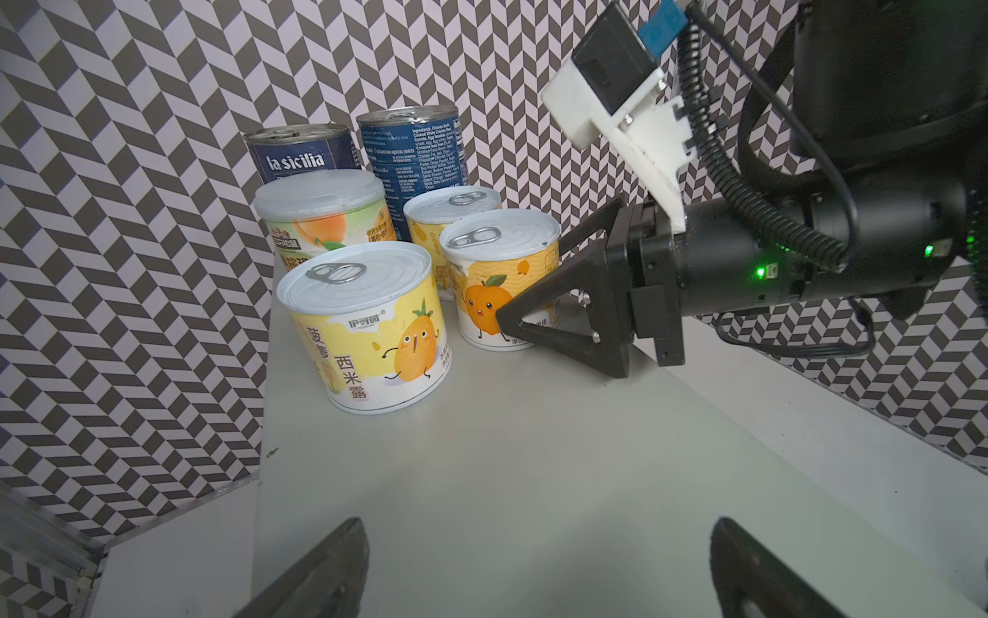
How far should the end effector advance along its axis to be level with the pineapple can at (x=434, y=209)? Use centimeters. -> 21.1 centimeters
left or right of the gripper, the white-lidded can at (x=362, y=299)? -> Left
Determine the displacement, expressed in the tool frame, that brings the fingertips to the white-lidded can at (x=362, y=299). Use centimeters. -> 7.8 centimeters left, then 3.1 centimeters up, then 9.1 centimeters forward
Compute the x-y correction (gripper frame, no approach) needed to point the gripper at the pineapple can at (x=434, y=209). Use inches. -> 2.8 inches left, then 2.1 inches up
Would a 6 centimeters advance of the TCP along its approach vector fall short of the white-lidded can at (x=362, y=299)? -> Yes
